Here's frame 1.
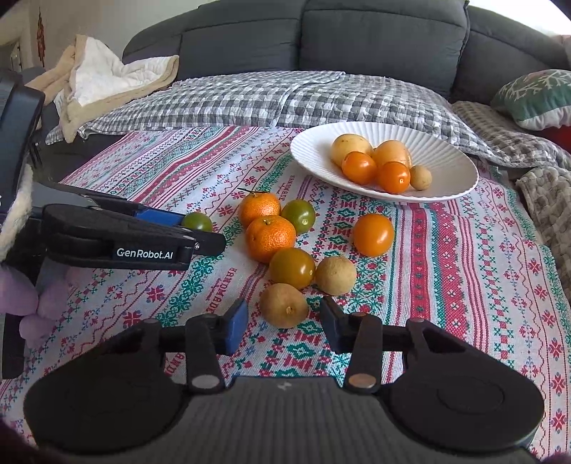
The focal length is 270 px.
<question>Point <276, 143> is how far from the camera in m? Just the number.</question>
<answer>0.380</answer>
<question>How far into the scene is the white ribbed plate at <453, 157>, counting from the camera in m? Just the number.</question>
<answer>0.261</answer>
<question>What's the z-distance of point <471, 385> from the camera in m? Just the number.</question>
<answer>0.045</answer>
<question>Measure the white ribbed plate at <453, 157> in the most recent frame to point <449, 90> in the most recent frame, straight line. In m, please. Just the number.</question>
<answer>0.629</answer>
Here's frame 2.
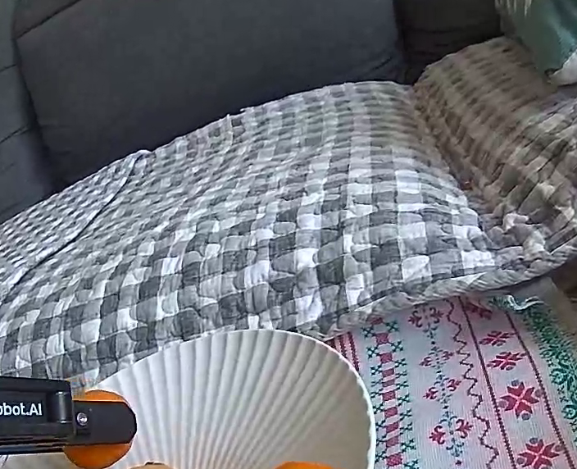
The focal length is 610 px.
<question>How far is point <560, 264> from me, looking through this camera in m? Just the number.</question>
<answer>0.265</answer>
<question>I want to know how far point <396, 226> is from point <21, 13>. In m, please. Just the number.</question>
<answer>0.876</answer>
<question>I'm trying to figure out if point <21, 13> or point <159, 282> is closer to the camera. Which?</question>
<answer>point <159, 282></answer>
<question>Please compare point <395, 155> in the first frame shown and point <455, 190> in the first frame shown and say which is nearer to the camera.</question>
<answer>point <455, 190> in the first frame shown</answer>
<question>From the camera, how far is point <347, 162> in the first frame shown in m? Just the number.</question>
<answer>0.247</answer>
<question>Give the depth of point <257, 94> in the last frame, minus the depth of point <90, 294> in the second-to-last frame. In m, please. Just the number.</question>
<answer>0.626</answer>
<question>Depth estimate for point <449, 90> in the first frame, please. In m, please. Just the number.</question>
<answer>0.629</answer>
